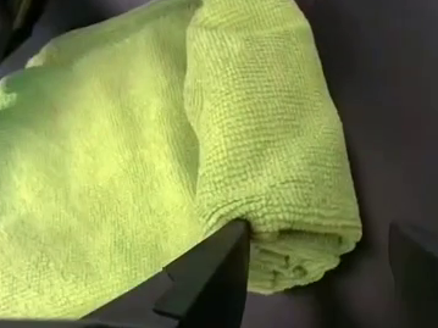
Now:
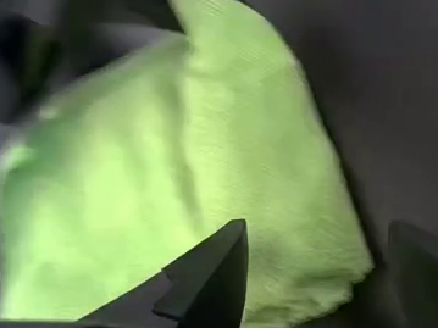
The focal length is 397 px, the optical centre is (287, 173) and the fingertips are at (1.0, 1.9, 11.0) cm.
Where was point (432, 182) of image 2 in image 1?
[427, 165]
